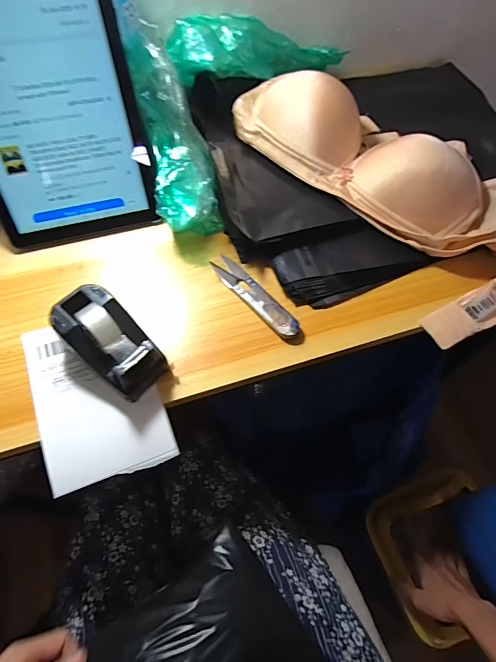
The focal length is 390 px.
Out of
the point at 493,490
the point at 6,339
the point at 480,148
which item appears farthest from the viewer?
the point at 480,148

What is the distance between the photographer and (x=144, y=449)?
333mm

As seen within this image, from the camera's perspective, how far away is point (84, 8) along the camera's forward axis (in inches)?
12.76

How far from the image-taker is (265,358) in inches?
14.43

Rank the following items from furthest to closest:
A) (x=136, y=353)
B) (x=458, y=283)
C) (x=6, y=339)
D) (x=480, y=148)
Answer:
(x=480, y=148)
(x=458, y=283)
(x=6, y=339)
(x=136, y=353)

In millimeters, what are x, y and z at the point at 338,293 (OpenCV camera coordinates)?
(93, -39, 405)

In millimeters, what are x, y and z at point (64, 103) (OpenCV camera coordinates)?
(-166, -206, 355)

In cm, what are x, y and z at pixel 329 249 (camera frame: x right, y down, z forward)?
(8.7, -8.8, 41.9)

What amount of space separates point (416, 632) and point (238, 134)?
2.437ft

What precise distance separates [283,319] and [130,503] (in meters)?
0.297

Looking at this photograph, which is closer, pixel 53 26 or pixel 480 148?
pixel 53 26

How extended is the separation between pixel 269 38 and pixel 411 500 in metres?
0.682

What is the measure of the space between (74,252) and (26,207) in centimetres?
5.9

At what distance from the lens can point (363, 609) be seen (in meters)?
0.470

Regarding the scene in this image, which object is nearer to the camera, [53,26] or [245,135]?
[53,26]

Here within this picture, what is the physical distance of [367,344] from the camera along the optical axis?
38.7cm

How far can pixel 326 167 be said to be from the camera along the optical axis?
436mm

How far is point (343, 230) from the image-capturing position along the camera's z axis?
0.429 m

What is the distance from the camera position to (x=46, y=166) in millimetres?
379

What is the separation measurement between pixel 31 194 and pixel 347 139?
33.9cm

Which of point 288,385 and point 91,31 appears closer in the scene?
point 91,31

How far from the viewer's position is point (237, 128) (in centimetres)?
45.7

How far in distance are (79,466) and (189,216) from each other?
0.837ft
